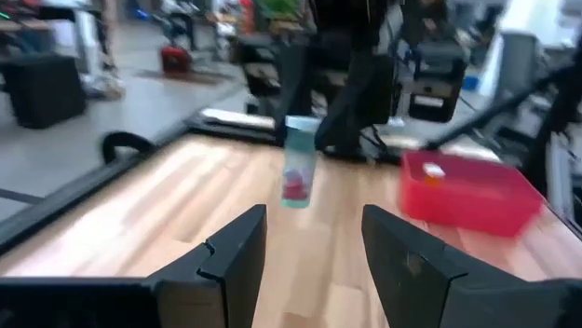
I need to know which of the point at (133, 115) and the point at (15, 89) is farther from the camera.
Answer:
The point at (133, 115) is the farther one.
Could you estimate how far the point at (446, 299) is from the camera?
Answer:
0.2 feet or so.
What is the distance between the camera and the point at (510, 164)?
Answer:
That's 2.0 feet.
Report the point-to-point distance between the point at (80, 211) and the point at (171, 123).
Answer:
Around 9.5 feet, point to point.
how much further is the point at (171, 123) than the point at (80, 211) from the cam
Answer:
8.9 feet.
